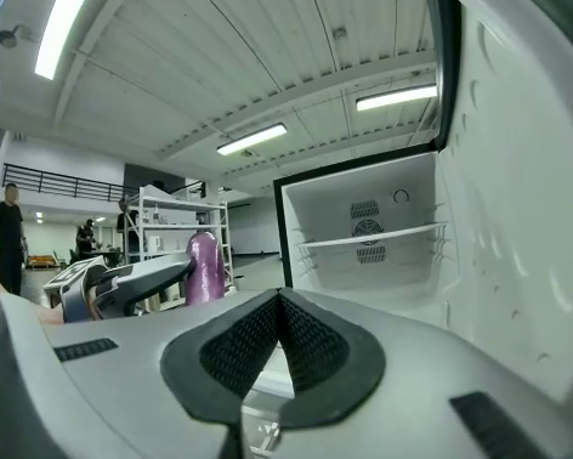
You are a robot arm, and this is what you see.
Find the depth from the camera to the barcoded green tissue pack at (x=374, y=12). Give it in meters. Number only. no barcoded green tissue pack visible
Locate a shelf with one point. (x=368, y=238)
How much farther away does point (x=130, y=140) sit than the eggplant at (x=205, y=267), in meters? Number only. 2.1
